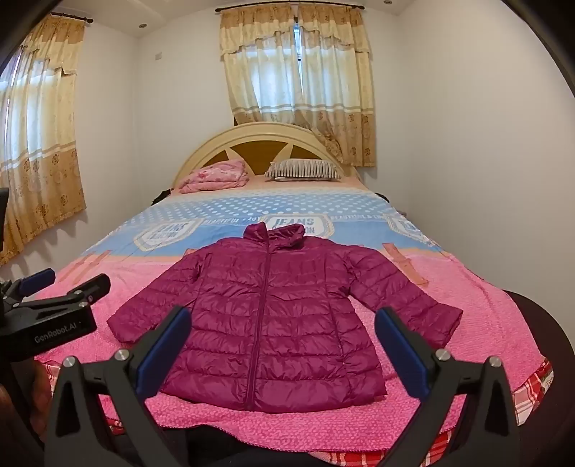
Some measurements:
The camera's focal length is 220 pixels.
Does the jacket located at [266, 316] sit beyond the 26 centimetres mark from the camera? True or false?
True
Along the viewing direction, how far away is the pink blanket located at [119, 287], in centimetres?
It's roughly 54.0 centimetres from the lens.
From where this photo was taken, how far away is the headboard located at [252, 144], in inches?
77.8 inches, roughly.
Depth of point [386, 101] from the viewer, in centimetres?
It's 170.2 centimetres away.
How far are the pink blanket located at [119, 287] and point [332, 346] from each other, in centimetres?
roughly 62.0 centimetres
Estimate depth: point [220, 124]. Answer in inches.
Point [220, 124] sits about 76.6 inches away.
